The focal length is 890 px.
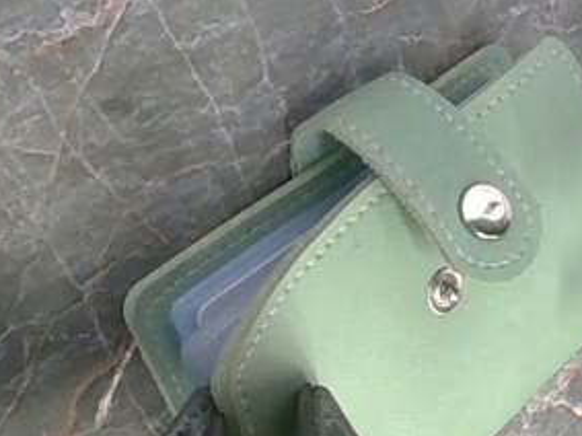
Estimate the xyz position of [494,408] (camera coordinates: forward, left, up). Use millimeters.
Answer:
(182, -42, -39)

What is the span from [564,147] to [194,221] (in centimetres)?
7.6

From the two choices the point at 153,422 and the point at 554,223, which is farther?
the point at 554,223

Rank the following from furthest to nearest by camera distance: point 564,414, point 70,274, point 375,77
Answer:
point 564,414 > point 375,77 > point 70,274

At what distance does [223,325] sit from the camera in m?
0.147

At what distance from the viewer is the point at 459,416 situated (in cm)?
17.5

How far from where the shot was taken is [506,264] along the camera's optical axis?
0.151m

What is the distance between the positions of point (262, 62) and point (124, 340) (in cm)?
5.4

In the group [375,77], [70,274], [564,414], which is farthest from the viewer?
[564,414]

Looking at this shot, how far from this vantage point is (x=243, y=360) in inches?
5.36

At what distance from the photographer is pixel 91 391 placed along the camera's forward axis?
0.482 ft

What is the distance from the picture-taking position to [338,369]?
0.149 meters

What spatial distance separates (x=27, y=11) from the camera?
0.131 m

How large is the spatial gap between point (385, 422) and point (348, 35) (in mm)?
73

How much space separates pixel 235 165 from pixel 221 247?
16 millimetres

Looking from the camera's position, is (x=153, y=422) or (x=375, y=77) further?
(x=375, y=77)

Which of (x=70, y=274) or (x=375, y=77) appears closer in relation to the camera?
(x=70, y=274)

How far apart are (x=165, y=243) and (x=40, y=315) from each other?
0.025 meters

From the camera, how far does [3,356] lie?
0.447ft

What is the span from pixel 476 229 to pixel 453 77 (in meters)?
0.048

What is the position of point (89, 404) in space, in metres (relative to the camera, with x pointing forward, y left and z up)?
(0.147, 0.034, -0.031)

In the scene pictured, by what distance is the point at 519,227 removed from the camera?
0.153 m

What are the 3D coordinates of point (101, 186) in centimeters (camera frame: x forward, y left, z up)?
(14.3, 3.0, 0.5)
